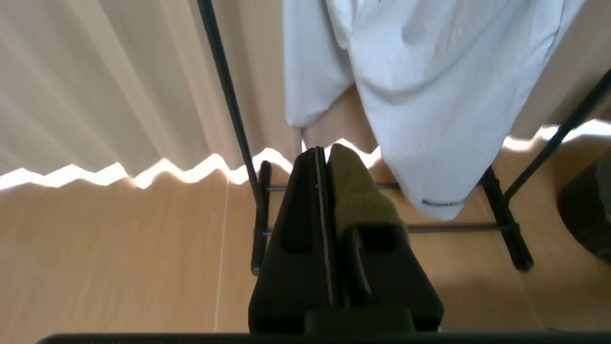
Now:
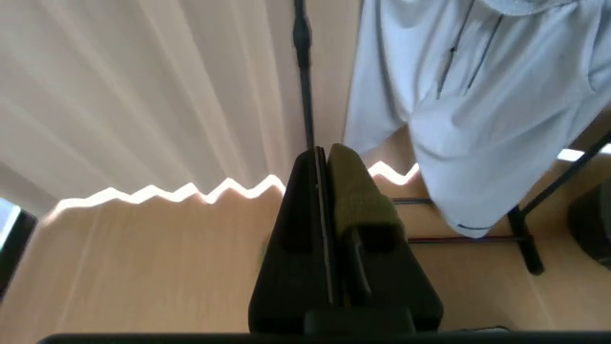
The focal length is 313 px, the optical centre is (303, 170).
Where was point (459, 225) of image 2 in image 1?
[423, 200]
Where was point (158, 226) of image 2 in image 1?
[73, 214]
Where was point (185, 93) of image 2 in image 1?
[71, 21]
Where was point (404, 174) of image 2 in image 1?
[368, 153]
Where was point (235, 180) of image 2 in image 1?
[170, 160]
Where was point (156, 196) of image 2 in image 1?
[77, 180]
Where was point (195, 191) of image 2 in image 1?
[123, 174]
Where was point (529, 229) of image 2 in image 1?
[513, 217]
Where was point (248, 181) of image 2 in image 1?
[182, 160]
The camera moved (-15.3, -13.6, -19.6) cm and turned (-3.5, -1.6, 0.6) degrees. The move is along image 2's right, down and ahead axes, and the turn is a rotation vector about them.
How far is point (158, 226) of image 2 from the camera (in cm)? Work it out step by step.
Same point in image 1: (73, 214)
Lens distortion: small
Corrected for the turn = (73, 214) rotated by (3.5, 1.6, -0.6) degrees = (88, 196)
Disparity in x = 88 - 158 = -70 px
Pixels from centre = 88 - 303 = -215 px
Depth = (focal length * move right - pixels from centre * move ahead) / disparity = (313 * (-15.3) - (-215) * (-19.6)) / (-70) = (-4788.9 - 4214) / (-70) = -9002.9 / (-70) = 128.6 cm
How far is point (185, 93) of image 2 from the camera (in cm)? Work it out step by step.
Same point in image 1: (71, 21)
Lens distortion: small
Corrected for the turn = (71, 21) rotated by (3.5, 1.6, -0.6) degrees = (76, 3)
Disparity in x = 76 - 185 = -109 px
Pixels from centre = 76 - 303 = -227 px
Depth = (focal length * move right - pixels from centre * move ahead) / disparity = (313 * (-15.3) - (-227) * (-19.6)) / (-109) = (-4788.9 - 4449.2) / (-109) = -9238.1 / (-109) = 84.8 cm
